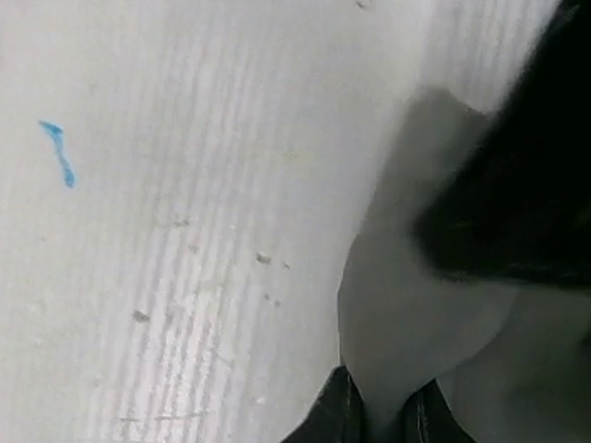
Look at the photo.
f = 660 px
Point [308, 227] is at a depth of 15.7 cm.
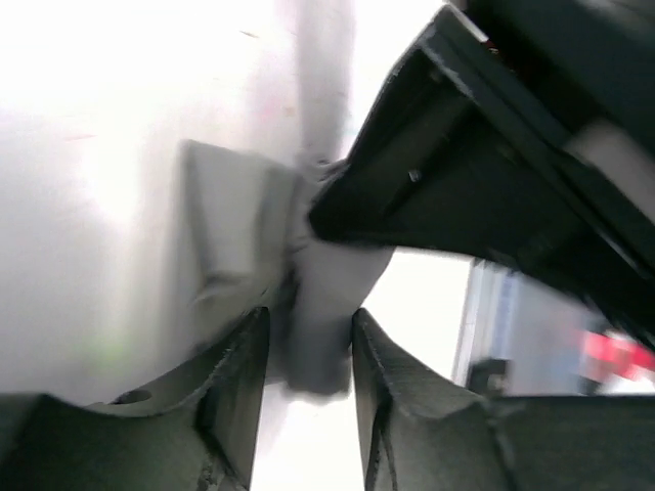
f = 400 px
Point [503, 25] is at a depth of 8.1 cm.
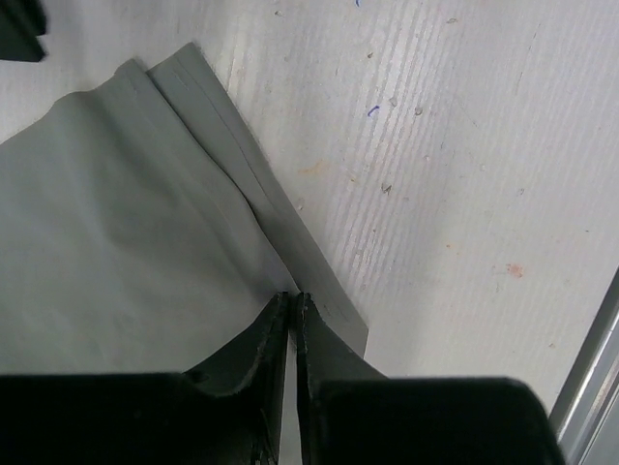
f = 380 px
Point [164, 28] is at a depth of 13.4 cm.
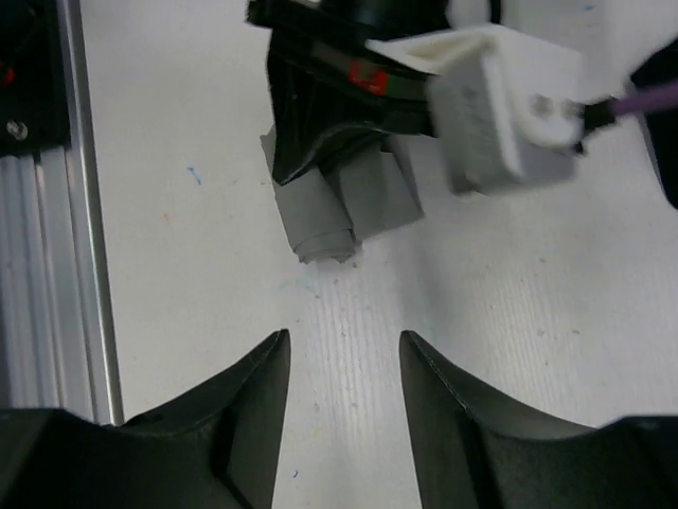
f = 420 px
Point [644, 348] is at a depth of 22.8 cm.
